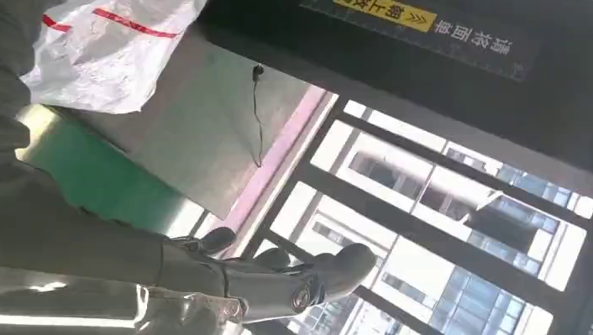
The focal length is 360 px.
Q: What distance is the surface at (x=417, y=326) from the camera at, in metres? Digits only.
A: 2.592
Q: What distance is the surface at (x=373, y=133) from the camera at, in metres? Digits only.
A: 3.281
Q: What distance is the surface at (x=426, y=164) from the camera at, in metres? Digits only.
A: 3.112
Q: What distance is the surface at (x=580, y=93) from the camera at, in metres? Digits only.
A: 0.272
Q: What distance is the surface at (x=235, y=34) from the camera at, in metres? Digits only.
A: 0.355
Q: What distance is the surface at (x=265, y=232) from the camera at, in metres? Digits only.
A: 3.037
